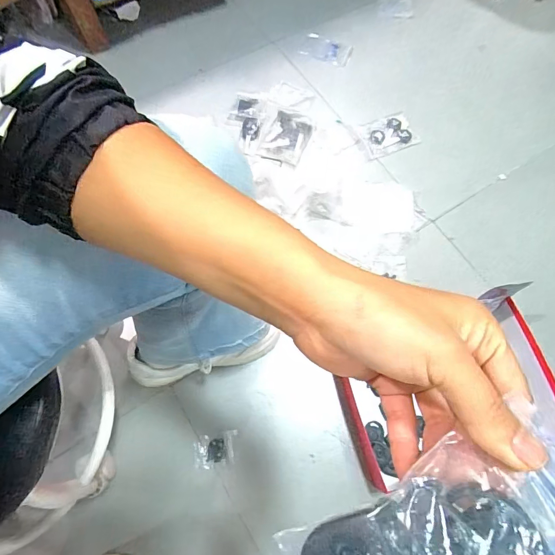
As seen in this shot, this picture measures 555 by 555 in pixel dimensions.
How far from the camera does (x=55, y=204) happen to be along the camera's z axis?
0.193m

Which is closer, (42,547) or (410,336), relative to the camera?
(410,336)

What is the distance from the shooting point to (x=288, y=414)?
1.982 ft

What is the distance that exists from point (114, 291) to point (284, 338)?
15.67 inches

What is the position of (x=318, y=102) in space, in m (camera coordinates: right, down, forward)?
(0.094, -0.402, 0.856)

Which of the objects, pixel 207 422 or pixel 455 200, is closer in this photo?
pixel 207 422

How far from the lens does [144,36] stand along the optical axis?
2.872 ft

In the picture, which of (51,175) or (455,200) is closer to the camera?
(51,175)

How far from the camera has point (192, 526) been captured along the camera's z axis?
55.7 cm

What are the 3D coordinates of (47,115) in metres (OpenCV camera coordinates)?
(-0.110, -0.077, 0.178)

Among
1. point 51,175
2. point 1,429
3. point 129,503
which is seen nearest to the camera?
point 51,175

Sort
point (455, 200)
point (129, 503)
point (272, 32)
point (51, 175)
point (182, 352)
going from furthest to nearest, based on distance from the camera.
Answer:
point (272, 32) → point (455, 200) → point (129, 503) → point (182, 352) → point (51, 175)

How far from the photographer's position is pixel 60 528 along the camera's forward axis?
541mm

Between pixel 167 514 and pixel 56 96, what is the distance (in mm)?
589

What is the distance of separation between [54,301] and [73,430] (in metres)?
0.434

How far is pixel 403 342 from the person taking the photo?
144 mm

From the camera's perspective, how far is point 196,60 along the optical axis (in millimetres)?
891

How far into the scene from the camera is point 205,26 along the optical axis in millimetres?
885

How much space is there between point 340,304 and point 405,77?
91.7 cm

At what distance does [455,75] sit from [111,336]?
940mm

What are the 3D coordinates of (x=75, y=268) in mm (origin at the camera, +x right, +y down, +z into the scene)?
(-136, -6, 249)

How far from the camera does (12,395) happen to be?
0.328 m

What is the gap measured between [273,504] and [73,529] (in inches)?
11.60
